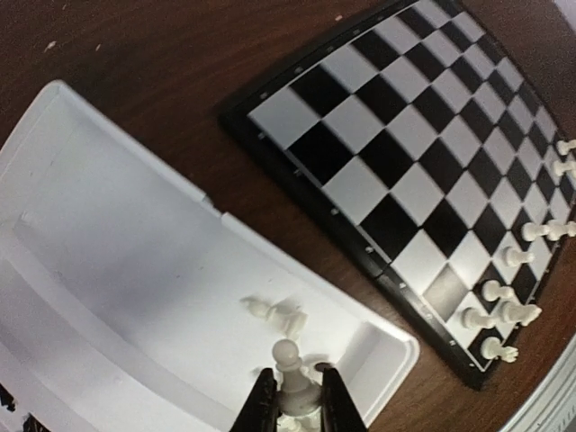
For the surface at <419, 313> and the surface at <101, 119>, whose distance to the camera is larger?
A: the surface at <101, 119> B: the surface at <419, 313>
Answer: B
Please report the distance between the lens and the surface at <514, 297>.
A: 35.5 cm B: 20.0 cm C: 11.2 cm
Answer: B
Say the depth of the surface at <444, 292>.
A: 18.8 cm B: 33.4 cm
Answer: A
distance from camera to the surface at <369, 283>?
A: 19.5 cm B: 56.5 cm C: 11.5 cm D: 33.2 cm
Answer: A
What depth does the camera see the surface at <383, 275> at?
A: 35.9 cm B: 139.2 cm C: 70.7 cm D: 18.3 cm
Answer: D
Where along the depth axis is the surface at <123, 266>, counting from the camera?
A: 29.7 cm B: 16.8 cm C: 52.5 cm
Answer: B
